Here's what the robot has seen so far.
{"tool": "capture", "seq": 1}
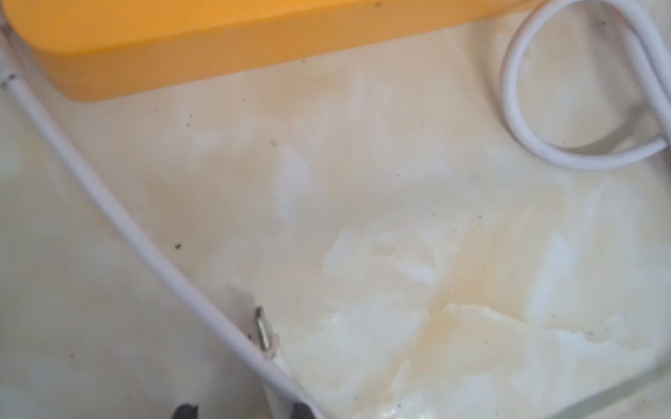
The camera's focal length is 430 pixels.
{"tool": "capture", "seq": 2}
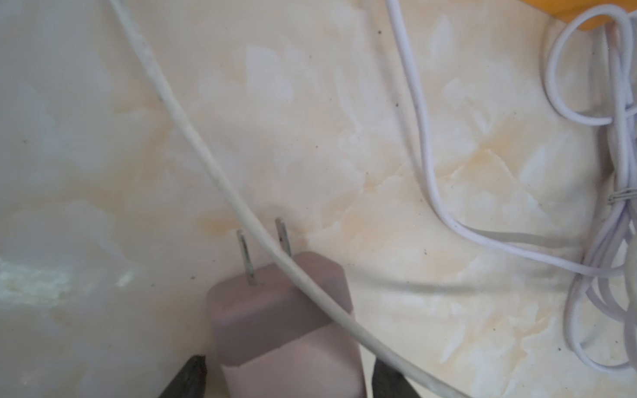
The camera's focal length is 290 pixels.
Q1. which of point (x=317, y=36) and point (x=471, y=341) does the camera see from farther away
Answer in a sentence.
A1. From the camera's viewpoint, the farther of point (x=317, y=36) and point (x=471, y=341) is point (x=471, y=341).

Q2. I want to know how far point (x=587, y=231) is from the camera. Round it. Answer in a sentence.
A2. From the viewpoint of this photo, point (x=587, y=231) is 18 cm away.

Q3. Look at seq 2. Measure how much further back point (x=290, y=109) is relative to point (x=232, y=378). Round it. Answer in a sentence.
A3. The camera's distance to point (x=290, y=109) is greater than its distance to point (x=232, y=378) by 3 cm.

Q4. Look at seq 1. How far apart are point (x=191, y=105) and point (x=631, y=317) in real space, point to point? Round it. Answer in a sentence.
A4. Point (x=191, y=105) and point (x=631, y=317) sit about 14 cm from each other.

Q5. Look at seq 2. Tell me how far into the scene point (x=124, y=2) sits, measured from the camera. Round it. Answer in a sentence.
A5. As far as I can tell, point (x=124, y=2) is 8 cm from the camera.

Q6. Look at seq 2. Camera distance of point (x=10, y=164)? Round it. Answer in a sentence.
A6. The estimated depth of point (x=10, y=164) from the camera is 7 cm.

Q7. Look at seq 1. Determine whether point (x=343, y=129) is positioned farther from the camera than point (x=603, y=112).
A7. No

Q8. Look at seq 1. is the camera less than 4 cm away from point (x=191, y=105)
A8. No

